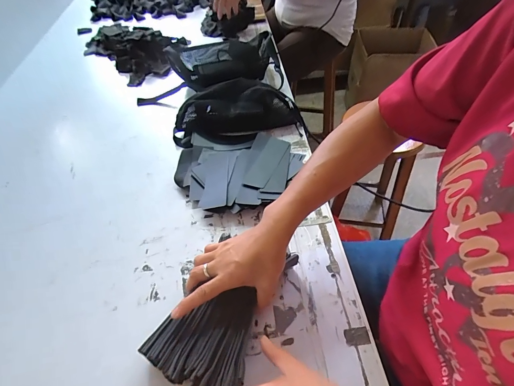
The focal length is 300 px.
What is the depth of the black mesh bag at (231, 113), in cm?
67.5
